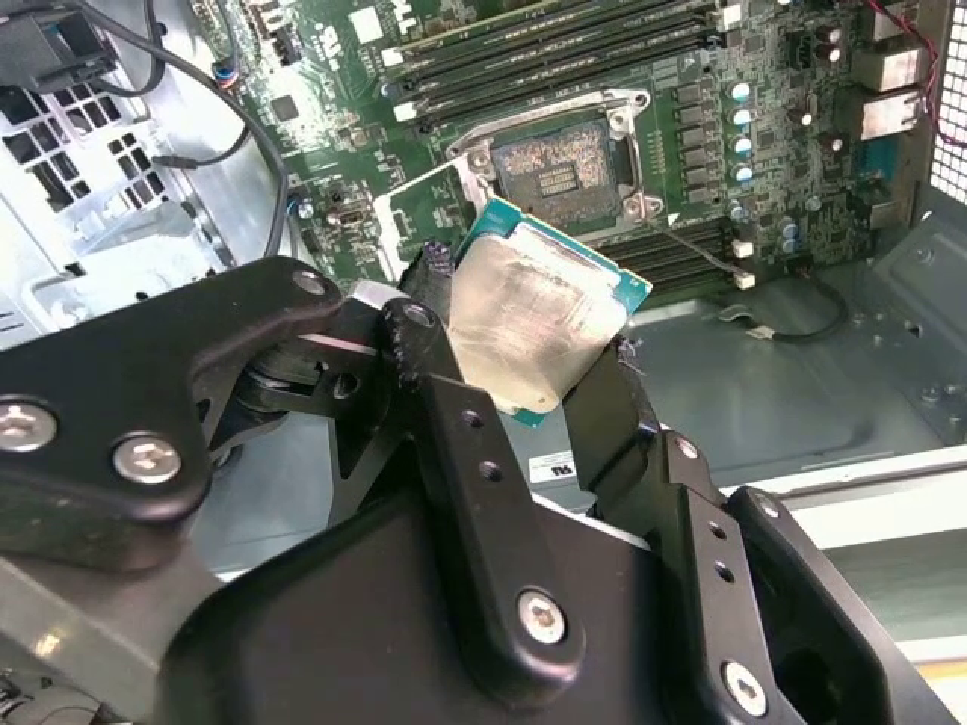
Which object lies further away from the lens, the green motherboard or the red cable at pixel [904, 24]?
That would be the green motherboard.
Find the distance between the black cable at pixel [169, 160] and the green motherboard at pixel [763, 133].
roughly 30.4 centimetres
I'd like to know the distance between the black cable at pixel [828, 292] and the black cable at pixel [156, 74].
Somewhere around 35.1 centimetres.
